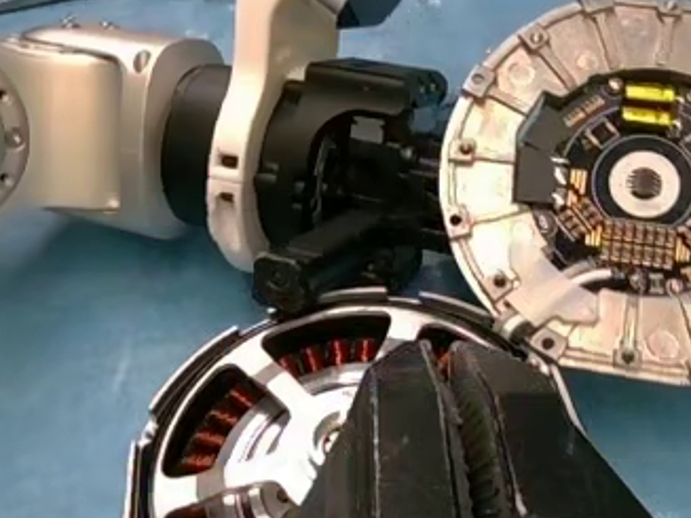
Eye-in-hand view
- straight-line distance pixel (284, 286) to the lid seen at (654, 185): 8.4 cm
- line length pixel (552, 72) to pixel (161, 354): 12.8 cm
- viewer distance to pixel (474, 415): 8.0 cm
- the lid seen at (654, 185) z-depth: 18.5 cm
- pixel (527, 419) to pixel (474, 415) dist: 0.5 cm
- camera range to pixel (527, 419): 7.7 cm
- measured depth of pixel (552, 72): 18.6 cm
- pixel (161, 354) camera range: 23.4 cm
